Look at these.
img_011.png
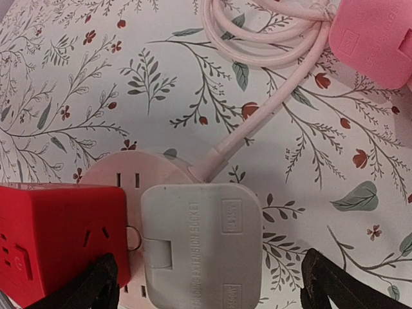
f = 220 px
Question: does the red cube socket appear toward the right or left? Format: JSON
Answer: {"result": "left"}

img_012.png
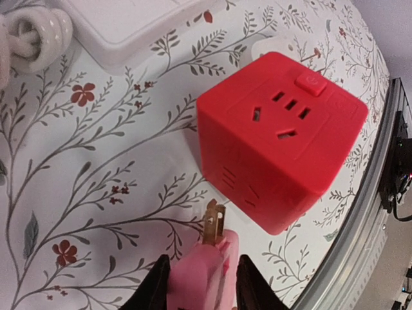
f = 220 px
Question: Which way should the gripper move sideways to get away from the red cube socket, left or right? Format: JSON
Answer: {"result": "left"}

